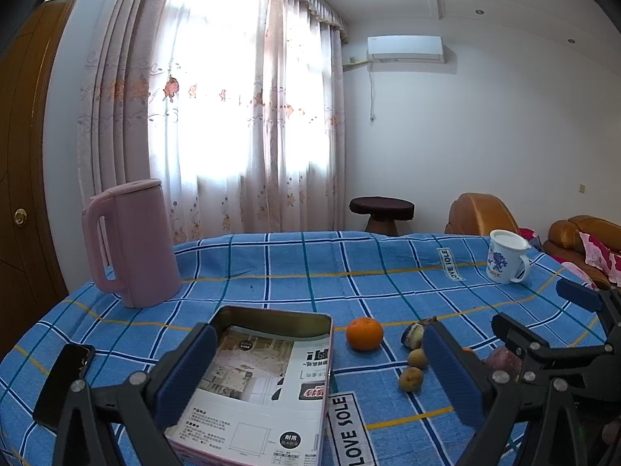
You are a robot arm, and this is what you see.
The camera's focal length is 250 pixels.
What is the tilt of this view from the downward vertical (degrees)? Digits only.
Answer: 72
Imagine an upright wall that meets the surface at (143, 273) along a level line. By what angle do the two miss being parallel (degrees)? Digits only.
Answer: 6
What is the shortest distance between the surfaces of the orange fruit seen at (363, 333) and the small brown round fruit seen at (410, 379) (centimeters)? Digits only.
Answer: 6
